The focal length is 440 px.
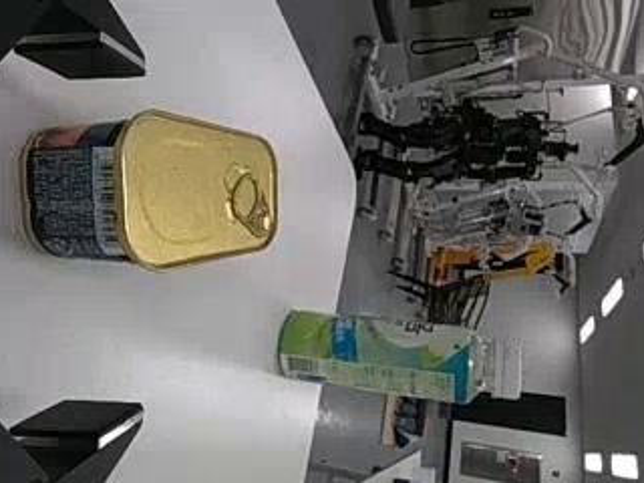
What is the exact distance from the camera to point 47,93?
174 mm

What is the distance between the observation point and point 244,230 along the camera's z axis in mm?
211

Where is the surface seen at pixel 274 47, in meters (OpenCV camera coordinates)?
(-0.036, -0.149, 0.337)

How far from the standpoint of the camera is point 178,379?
9.74 inches

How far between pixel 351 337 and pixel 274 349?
6.4 centimetres

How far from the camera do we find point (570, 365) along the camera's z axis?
8.36 metres

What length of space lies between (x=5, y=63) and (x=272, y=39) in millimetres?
210

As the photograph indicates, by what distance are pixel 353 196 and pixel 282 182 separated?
18.5 cm

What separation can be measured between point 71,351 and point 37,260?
41 mm

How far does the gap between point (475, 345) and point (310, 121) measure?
0.24m

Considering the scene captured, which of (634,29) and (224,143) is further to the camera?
(634,29)

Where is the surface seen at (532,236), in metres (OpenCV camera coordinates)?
(1.841, -0.044, 3.672)

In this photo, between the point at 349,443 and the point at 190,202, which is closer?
the point at 190,202

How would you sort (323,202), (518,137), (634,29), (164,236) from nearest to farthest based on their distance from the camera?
(164,236)
(323,202)
(518,137)
(634,29)

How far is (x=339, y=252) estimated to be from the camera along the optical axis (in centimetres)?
47.9

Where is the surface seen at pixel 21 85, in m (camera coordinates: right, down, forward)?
(-0.109, -0.057, 0.166)

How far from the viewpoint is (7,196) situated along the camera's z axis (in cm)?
16.2

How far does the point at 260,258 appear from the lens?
1.059 feet

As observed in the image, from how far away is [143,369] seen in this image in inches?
8.81

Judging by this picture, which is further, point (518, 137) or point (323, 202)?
point (518, 137)

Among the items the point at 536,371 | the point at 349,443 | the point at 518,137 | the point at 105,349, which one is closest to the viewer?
the point at 105,349

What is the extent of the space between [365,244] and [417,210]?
3.208 ft

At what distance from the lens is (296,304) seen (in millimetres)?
383
